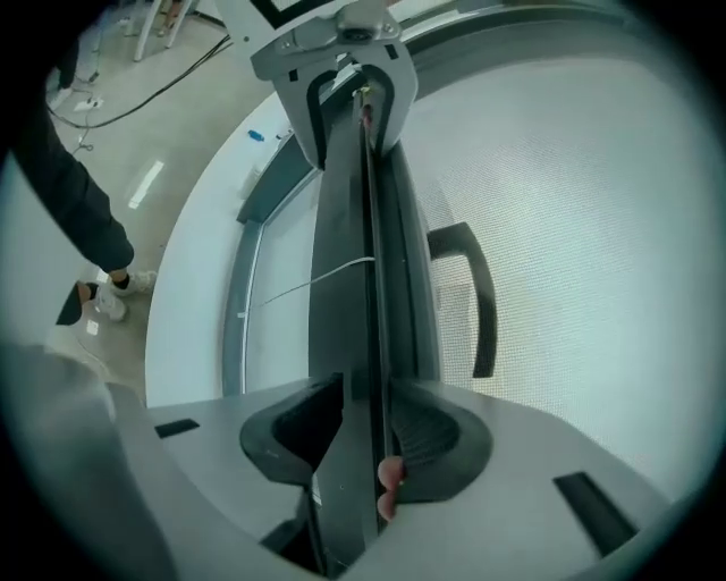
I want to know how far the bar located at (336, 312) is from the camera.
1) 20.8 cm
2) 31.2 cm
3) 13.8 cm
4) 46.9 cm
3

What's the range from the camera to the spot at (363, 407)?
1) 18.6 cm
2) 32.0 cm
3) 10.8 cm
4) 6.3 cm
3

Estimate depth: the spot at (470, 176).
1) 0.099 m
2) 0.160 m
2

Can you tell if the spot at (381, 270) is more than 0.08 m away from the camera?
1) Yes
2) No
1

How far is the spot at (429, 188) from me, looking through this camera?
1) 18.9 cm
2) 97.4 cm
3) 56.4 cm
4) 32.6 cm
1

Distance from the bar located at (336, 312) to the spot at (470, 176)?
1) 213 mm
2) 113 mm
1

